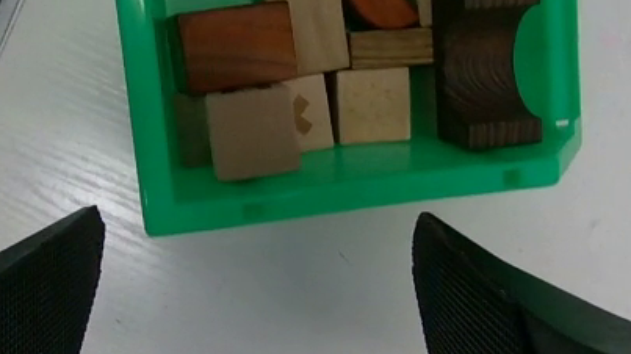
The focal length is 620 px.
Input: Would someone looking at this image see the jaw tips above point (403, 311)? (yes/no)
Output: Yes.
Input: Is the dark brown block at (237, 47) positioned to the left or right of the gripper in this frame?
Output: Left, as far as I can tell.
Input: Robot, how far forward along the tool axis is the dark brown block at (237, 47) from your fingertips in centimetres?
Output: It's 9.0 cm.
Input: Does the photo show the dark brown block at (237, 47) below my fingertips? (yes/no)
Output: No.
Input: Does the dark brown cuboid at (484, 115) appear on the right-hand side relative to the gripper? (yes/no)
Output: yes
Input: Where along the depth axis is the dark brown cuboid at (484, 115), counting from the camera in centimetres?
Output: Maybe 22.8 cm.
